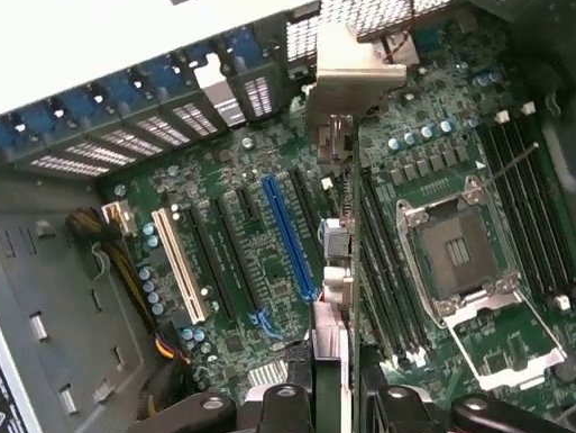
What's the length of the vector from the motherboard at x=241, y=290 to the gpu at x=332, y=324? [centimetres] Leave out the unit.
18.9
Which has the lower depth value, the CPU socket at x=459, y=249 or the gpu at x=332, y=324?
gpu
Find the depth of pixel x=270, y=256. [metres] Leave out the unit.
0.327
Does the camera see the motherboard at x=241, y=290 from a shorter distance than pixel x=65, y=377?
no
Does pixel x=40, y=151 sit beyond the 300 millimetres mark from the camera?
no
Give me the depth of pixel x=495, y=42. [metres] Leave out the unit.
0.325
